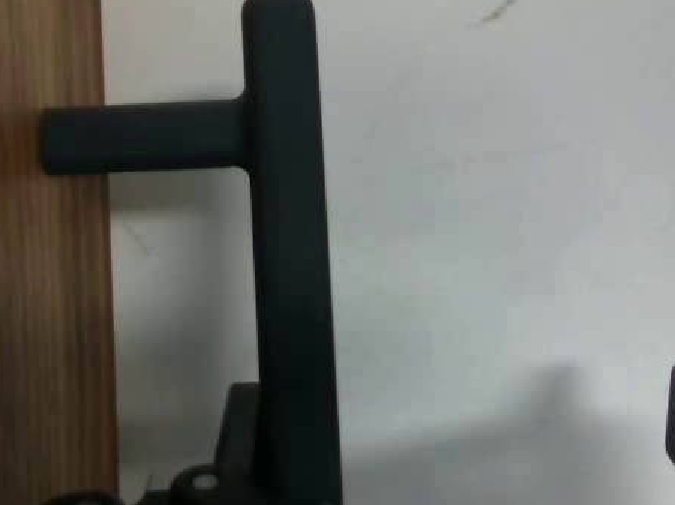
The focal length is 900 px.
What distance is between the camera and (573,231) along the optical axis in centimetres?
23.9

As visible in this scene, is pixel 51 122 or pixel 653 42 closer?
pixel 51 122

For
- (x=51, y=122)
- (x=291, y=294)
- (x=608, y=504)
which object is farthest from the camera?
(x=608, y=504)

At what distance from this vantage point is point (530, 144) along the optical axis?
243 millimetres

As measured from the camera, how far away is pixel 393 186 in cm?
24.1

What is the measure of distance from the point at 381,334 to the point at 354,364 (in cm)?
1.1

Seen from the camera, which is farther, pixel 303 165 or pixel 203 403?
pixel 203 403

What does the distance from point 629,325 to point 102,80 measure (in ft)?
0.501

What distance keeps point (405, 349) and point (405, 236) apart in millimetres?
30

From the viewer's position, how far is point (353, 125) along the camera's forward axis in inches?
9.60

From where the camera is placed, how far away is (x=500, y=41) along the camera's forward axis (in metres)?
0.247

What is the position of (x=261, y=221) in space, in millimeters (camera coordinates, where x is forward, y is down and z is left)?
(160, -6, 13)

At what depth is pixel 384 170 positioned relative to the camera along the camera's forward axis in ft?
0.794

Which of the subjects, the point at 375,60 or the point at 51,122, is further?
the point at 375,60

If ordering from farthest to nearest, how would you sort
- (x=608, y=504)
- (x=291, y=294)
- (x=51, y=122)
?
1. (x=608, y=504)
2. (x=51, y=122)
3. (x=291, y=294)

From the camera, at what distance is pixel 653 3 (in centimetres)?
24.8

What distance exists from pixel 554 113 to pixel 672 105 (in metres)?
0.031

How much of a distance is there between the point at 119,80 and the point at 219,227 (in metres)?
0.049

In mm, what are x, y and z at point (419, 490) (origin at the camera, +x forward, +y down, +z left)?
(229, 61, -21)

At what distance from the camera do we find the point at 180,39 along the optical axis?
24.8cm

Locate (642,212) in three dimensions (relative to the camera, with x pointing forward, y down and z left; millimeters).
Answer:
(240, -10, -79)

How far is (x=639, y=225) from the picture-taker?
239mm

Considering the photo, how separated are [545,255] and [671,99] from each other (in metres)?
0.053
